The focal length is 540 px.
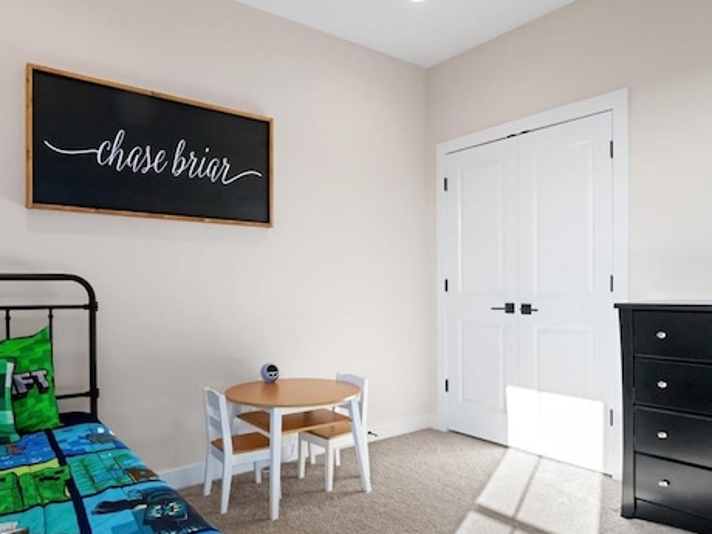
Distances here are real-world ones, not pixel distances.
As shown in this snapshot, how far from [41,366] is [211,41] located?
6.50ft

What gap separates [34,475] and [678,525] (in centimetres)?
250

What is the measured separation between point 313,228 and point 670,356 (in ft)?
6.99

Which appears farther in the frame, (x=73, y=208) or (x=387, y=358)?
(x=387, y=358)

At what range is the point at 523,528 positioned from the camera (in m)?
2.37

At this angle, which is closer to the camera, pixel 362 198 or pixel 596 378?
pixel 596 378

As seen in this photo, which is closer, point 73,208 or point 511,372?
point 73,208

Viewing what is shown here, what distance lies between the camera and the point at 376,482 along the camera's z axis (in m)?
2.94

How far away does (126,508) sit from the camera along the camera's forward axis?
51.6 inches

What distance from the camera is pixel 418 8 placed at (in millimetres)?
3317

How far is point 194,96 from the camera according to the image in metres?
3.03

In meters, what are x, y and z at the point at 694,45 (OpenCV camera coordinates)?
(1.70, -1.11, 2.73)

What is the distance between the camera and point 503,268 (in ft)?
11.9

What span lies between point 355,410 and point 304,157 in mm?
1668

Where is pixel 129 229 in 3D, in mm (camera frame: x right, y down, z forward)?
(-1178, -191, 2789)

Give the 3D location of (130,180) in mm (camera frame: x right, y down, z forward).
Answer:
(-1157, -443, 2765)

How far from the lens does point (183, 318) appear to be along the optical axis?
294 cm

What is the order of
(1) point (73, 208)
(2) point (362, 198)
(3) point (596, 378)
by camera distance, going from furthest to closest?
1. (2) point (362, 198)
2. (3) point (596, 378)
3. (1) point (73, 208)

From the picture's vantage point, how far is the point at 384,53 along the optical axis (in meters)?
3.94

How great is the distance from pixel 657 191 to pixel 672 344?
93 cm

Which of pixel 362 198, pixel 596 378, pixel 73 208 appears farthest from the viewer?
pixel 362 198

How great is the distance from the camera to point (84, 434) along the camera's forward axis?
6.55 ft

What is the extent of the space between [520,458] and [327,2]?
9.94 feet
